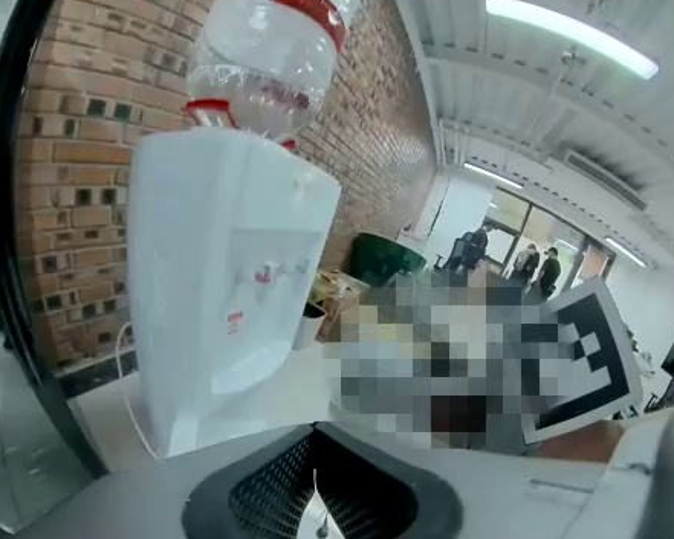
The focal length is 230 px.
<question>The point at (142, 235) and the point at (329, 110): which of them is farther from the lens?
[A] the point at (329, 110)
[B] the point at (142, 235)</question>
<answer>[A]</answer>
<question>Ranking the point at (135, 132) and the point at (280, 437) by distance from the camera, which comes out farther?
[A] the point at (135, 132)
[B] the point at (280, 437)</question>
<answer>[A]</answer>
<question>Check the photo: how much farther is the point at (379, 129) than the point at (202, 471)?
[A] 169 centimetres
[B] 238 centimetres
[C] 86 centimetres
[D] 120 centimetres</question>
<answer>[A]</answer>
